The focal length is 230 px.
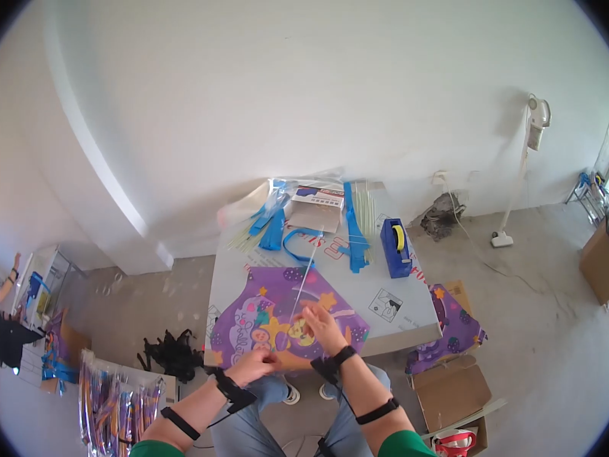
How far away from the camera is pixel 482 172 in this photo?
108.0cm

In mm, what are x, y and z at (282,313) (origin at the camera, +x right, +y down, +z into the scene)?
(-70, 274, 723)

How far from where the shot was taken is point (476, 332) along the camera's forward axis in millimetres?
815

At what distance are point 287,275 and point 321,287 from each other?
0.410ft

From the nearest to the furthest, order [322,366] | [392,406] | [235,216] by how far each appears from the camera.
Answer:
1. [392,406]
2. [322,366]
3. [235,216]

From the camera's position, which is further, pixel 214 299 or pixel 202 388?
pixel 214 299

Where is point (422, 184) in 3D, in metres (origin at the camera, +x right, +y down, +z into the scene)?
(0.646, -0.241, 1.153)

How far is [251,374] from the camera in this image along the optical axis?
39.6 cm

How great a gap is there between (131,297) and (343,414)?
1.496 metres

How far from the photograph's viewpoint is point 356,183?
109.2 centimetres

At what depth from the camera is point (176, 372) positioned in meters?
0.919

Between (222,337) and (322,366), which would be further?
(222,337)

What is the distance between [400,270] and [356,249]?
0.597 feet

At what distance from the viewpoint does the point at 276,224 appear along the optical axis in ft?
3.102

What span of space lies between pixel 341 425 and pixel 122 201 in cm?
134.7

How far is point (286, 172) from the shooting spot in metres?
1.040

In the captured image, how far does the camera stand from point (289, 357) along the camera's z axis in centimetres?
62.8

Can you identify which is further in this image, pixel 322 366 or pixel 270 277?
pixel 270 277

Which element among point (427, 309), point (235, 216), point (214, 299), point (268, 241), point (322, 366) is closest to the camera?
point (322, 366)

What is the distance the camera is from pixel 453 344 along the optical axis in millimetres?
816

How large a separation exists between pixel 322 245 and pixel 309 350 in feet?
1.277

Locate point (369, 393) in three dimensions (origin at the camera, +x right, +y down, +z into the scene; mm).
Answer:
(129, 324, 364)

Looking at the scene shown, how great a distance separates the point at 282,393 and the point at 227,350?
0.348 metres
